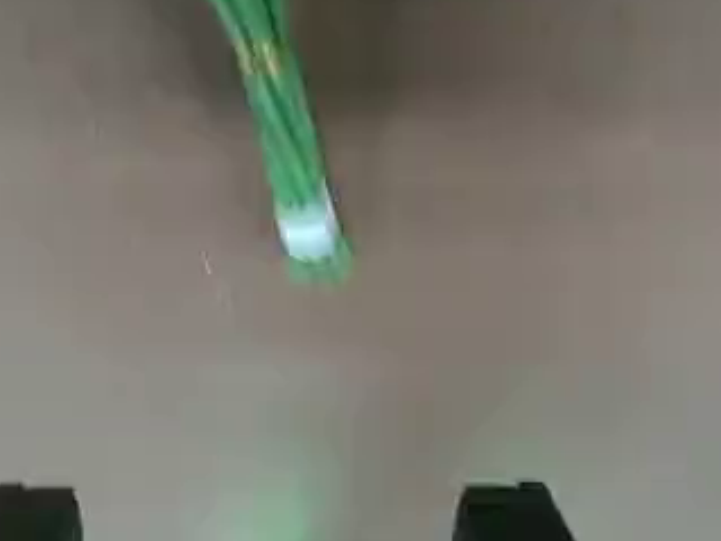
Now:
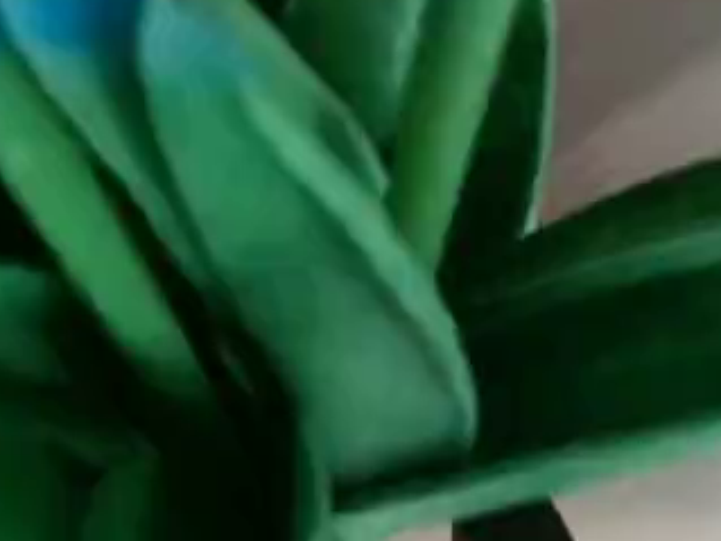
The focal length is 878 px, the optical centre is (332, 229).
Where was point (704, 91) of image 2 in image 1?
out of view
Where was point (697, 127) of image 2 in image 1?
out of view
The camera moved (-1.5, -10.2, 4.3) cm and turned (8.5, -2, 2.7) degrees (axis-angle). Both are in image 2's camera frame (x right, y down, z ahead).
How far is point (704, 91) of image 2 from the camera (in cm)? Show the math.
In image 1: out of view, so can't triangulate
Estimated depth ~ 11.6 cm
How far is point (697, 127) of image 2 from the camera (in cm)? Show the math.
In image 1: out of view, so can't triangulate
Estimated depth ~ 12.0 cm
